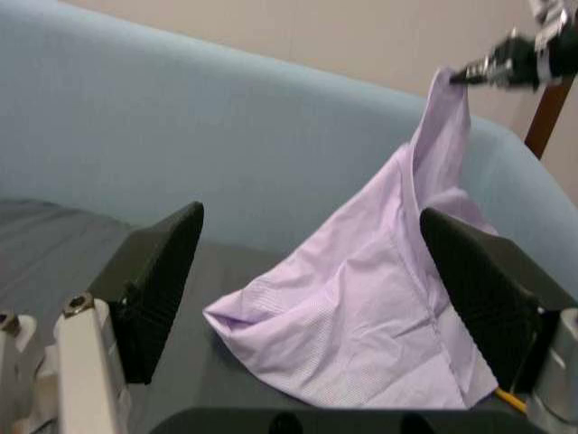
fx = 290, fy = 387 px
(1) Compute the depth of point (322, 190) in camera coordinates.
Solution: I'd estimate 76.4 centimetres.
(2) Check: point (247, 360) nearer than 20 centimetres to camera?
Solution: no
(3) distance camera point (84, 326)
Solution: 6.9 centimetres, roughly.
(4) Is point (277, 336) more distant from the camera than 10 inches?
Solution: yes
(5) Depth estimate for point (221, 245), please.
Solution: Somewhere near 72.0 centimetres.
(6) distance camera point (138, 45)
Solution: Somewhere near 66.7 centimetres.
